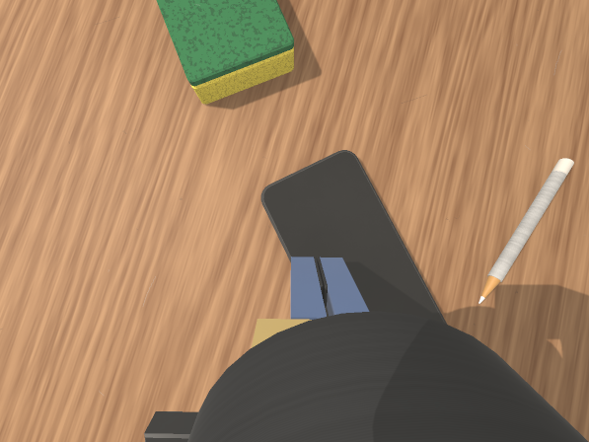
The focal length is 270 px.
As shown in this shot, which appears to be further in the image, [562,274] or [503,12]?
[503,12]

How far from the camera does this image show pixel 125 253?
0.594ft

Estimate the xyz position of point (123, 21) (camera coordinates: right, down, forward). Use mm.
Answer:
(-128, -149, 199)

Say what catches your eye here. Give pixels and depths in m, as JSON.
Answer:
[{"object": "pen", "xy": [527, 226], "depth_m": 0.179}, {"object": "sponge", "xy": [226, 36], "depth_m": 0.168}, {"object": "phone", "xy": [350, 230], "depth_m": 0.176}]

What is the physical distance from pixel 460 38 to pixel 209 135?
0.196 meters

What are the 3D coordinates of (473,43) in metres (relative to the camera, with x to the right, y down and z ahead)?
(0.130, -0.130, 0.200)

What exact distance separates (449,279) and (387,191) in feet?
0.234

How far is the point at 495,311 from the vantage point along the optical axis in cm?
18.0

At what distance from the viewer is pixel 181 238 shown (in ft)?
0.599

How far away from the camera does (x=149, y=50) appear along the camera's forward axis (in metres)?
0.197

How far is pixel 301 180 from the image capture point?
0.589 feet

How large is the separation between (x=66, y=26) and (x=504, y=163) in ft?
1.095

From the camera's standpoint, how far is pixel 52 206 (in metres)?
0.184

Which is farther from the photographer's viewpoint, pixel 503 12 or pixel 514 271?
pixel 503 12

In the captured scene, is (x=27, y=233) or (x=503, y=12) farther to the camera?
(x=503, y=12)

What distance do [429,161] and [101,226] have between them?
0.760 feet

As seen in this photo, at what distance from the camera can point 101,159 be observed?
18.8 centimetres

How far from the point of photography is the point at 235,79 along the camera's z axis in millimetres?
178
